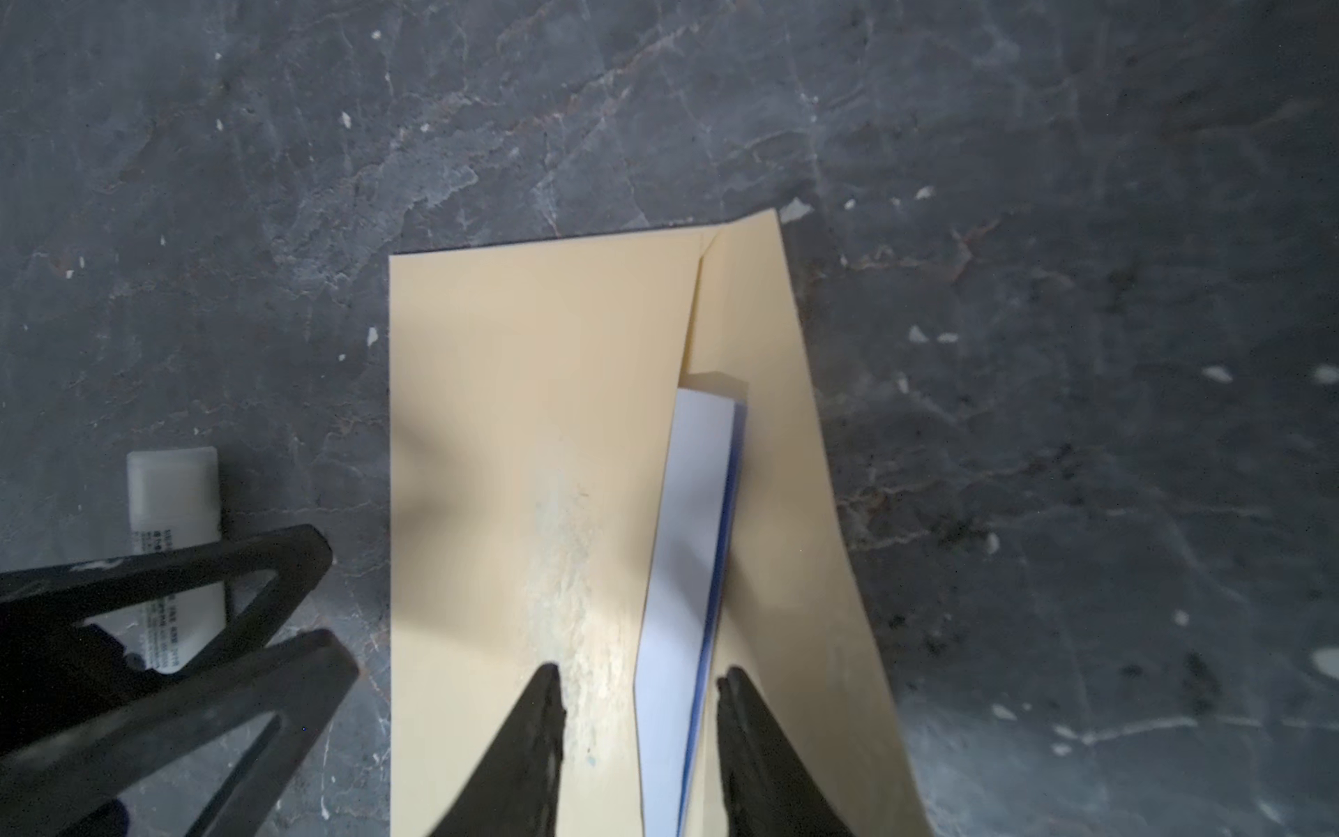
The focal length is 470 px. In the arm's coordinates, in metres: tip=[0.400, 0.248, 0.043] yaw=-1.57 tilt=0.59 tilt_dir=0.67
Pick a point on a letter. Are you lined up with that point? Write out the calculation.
Letter: pixel (689, 543)
Where the gripper would land: (676, 629)
Offset right in the image ≈ 0.004 m
Offset up in the image ≈ 0.021 m
Image right, in the arm's axes = (cos(yaw), sin(yaw)) = (cos(-1.57), sin(-1.57)) = (0.001, -1.000)
Image up, in the arm's axes = (-sin(yaw), cos(yaw)) = (1.000, 0.001)
Move = offset right * image right + offset up * image up = 0.004 * (0.001, -1.000) + 0.021 * (1.000, 0.001) = (0.021, -0.004) m
Target = tip + move = (0.400, 0.248) + (0.021, -0.004) = (0.421, 0.244) m
Length of the move = sqrt(0.021^2 + (-0.004)^2) = 0.021 m
Lined up (within 0.02 m)? 0.021 >= 0.02, so no
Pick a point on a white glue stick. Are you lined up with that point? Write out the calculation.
White glue stick: pixel (173, 522)
Where the gripper would land: (676, 629)
Offset right in the image ≈ -0.193 m
Offset up in the image ≈ 0.013 m
Image right, in the arm's axes = (cos(yaw), sin(yaw)) = (cos(-1.57), sin(-1.57)) = (0.001, -1.000)
Image up, in the arm's axes = (-sin(yaw), cos(yaw)) = (1.000, 0.001)
Move = offset right * image right + offset up * image up = -0.193 * (0.001, -1.000) + 0.013 * (1.000, 0.001) = (0.013, 0.193) m
Target = tip + move = (0.400, 0.248) + (0.013, 0.193) = (0.413, 0.441) m
Length of the move = sqrt(0.013^2 + 0.193^2) = 0.193 m
Lined up (within 0.02 m)? 0.193 >= 0.02, so no
